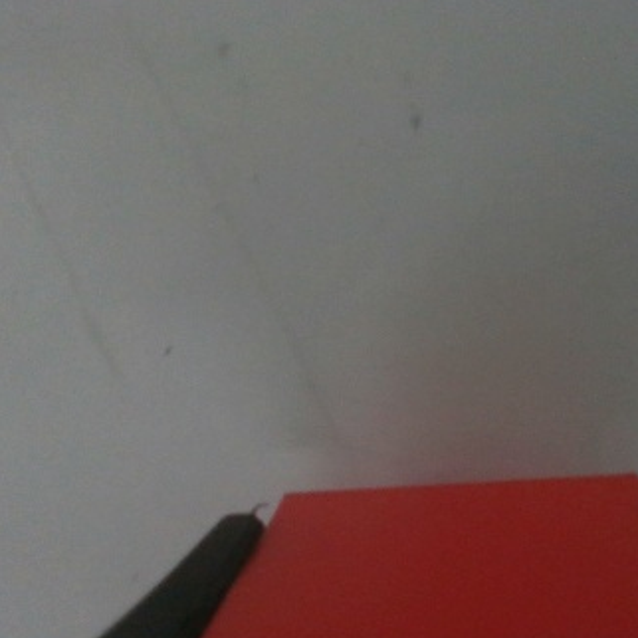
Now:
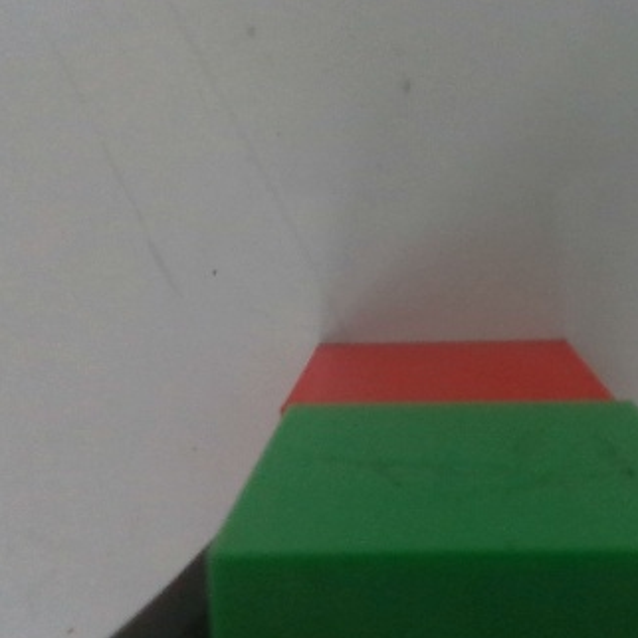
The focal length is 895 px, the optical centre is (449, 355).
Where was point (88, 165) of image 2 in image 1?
[9, 214]
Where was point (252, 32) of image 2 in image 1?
[223, 51]
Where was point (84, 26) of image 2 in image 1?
[8, 40]
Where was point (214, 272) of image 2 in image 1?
[170, 349]
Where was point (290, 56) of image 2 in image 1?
[270, 81]
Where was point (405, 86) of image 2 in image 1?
[414, 120]
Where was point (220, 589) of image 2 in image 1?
on the gripper
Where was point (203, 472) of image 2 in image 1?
hidden
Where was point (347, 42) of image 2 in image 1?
[343, 66]
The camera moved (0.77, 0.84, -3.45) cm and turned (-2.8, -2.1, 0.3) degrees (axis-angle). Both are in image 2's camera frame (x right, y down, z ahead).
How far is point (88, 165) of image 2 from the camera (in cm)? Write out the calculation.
Match in image 1: (9, 214)
Lens distortion: small
Corrected for the turn = (9, 214) rotated by (2.8, 2.1, -0.3) degrees = (45, 174)
Parallax in x = 45 − 88 = -43 px
Pixels from centre = 45 − 449 = -404 px
Depth = (focal length × move right − pixels from centre × move ahead) ÷ parallax = (895 × 0.77 − (-404) × (-3.45)) ÷ (-43) = (689.15 − 1393.8) ÷ (-43) = -704.65 ÷ (-43) = 16.4 cm
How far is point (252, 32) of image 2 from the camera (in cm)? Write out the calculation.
Match in image 1: (223, 51)
Lens distortion: small
Corrected for the turn = (223, 51) rotated by (2.8, 2.1, -0.3) degrees = (252, 5)
Parallax in y = 5 − 32 = -27 px
Pixels from centre = 5 − 355 = -350 px
Depth = (focal length × move down − pixels from centre × move ahead) ÷ parallax = (895 × 0.84 − (-350) × (-3.45)) ÷ (-27) = (751.8 − 1207.5) ÷ (-27) = -455.7 ÷ (-27) = 16.9 cm
